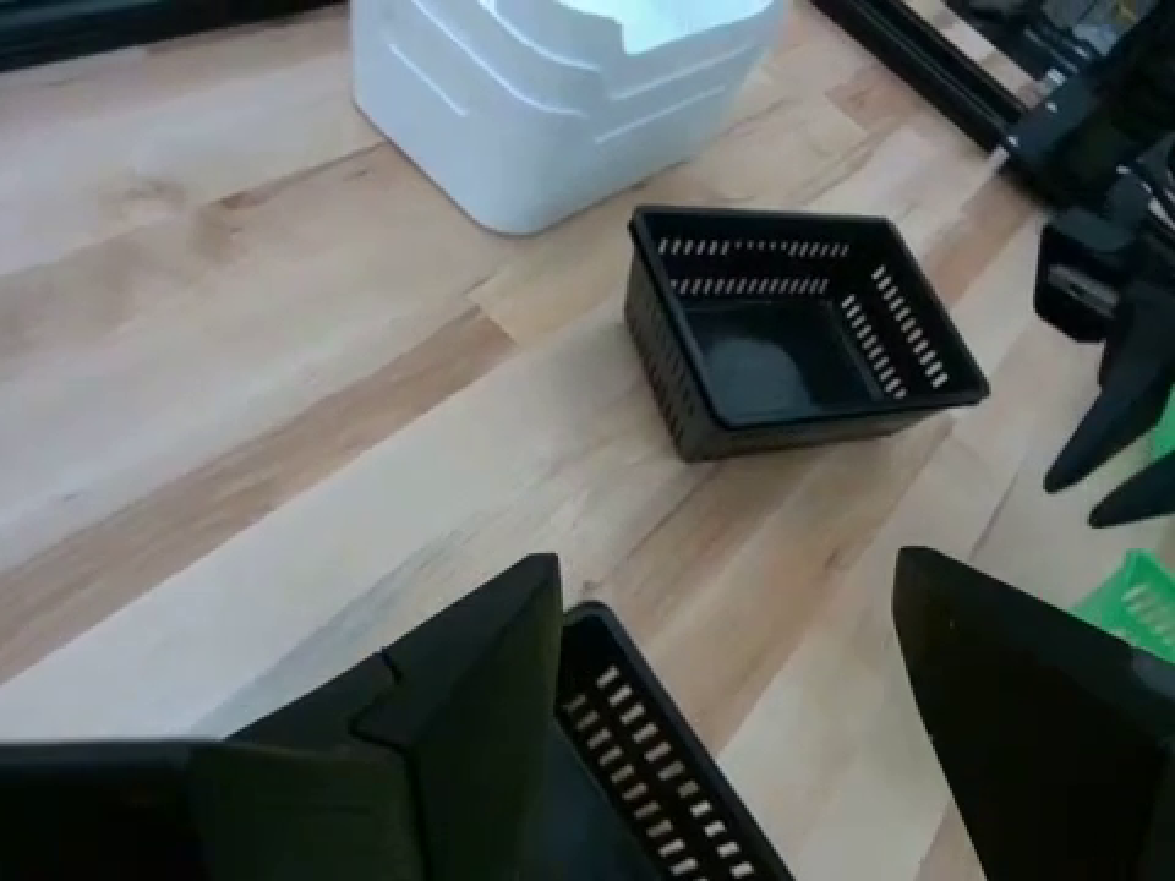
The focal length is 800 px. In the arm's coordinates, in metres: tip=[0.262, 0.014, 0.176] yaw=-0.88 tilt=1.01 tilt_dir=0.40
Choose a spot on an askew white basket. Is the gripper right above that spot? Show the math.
Askew white basket: pixel (539, 99)
Where the gripper would land: (444, 813)
Error right in the image ≈ -0.017 m (measured in the arm's xy plane; from this camera angle, the point appears right of the landing spot)
Error up in the image ≈ 0.254 m
Image right, in the arm's axes = (cos(yaw), sin(yaw)) = (cos(-0.88), sin(-0.88)) = (0.637, -0.771)
Image up, in the arm's axes = (-sin(yaw), cos(yaw)) = (0.771, 0.637)
Move = error right * image right + error up * image up = -0.017 * (0.637, -0.771) + 0.254 * (0.771, 0.637) = (0.185, 0.175) m
Goal = tip + move = (0.262, 0.014) + (0.185, 0.175) = (0.447, 0.189) m
Distance to move = sqrt(0.185^2 + 0.175^2) = 0.255 m
Lined up (within 0.02 m)? 0.255 >= 0.02, so no
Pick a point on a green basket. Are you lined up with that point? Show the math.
Green basket: pixel (1144, 608)
Where the gripper would land: (444, 813)
Error right in the image ≈ 0.308 m
Error up in the image ≈ 0.103 m
Image right, in the arm's axes = (cos(yaw), sin(yaw)) = (cos(-0.88), sin(-0.88)) = (0.637, -0.771)
Image up, in the arm's axes = (-sin(yaw), cos(yaw)) = (0.771, 0.637)
Move = error right * image right + error up * image up = 0.308 * (0.637, -0.771) + 0.103 * (0.771, 0.637) = (0.276, -0.172) m
Goal = tip + move = (0.262, 0.014) + (0.276, -0.172) = (0.538, -0.158) m
Distance to move = sqrt(0.276^2 + (-0.172)^2) = 0.325 m
Lined up (within 0.02 m)? 0.325 >= 0.02, so no
